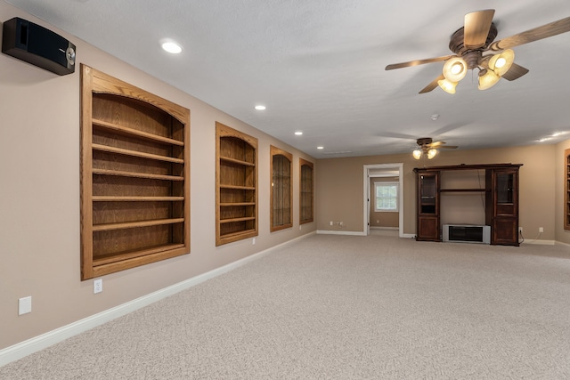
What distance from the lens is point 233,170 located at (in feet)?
16.5

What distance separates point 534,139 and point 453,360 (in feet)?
21.4

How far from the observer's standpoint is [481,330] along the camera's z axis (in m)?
2.43

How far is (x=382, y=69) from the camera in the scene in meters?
2.88

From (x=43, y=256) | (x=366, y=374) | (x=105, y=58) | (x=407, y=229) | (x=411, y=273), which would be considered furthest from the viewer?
(x=407, y=229)

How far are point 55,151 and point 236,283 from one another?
2489 mm

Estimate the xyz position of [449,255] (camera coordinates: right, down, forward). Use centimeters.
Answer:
(326, 131, 556)

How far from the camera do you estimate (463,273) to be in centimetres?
425

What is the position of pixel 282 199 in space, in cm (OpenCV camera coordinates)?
(-5, 24, 680)

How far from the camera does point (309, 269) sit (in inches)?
179

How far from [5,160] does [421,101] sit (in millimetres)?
4371

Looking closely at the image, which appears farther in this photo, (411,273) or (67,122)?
(411,273)

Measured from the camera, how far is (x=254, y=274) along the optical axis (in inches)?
166

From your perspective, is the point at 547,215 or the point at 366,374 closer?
the point at 366,374

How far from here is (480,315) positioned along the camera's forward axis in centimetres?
275

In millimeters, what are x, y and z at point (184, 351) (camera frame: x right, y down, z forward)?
(-751, 1215, 2100)

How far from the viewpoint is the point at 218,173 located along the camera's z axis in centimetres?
418

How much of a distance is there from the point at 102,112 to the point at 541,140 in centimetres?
842

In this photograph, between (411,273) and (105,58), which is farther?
(411,273)

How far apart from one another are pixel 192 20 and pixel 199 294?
2.84m

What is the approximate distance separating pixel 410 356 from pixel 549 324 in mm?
1584

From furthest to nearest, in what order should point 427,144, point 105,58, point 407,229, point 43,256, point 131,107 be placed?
point 407,229 > point 427,144 > point 131,107 > point 105,58 > point 43,256

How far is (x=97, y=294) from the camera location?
101 inches
